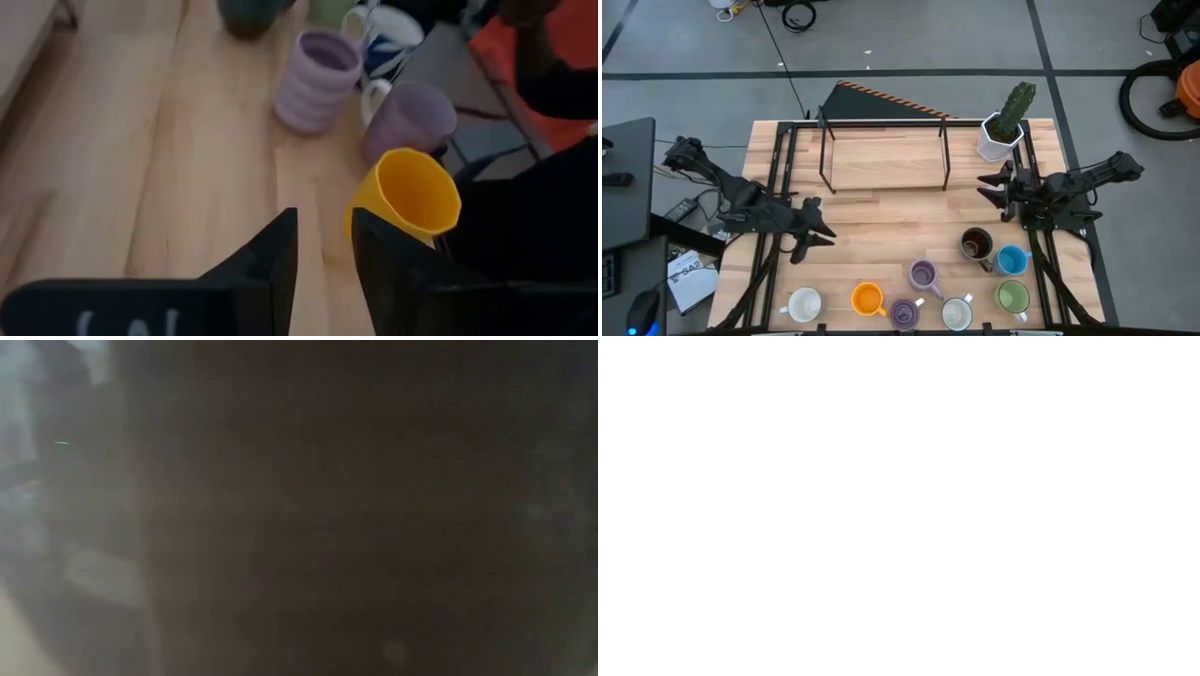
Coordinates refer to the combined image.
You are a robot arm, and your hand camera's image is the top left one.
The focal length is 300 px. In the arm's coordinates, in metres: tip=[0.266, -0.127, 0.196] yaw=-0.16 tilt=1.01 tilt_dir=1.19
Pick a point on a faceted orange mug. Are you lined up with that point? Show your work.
Faceted orange mug: pixel (408, 195)
Going straight down, the gripper lands at: (240, 320)
Gap right in the picture ≈ 0.160 m
Gap up in the picture ≈ 0.122 m
Picture right, in the arm's axes = (cos(yaw), sin(yaw)) = (cos(-0.16), sin(-0.16)) = (0.987, -0.159)
Picture up, in the arm's axes = (-sin(yaw), cos(yaw)) = (0.159, 0.987)
Move = gap right × picture right + gap up × picture up = 0.160 × (0.987, -0.159) + 0.122 × (0.159, 0.987) = (0.177, 0.095) m
Target = tip + move = (0.266, -0.127) + (0.177, 0.095) = (0.443, -0.032) m
Length of the move = √(0.177² + 0.095²) = 0.201 m
Lined up (within 0.02 m)? 0.201 ≥ 0.02, so no
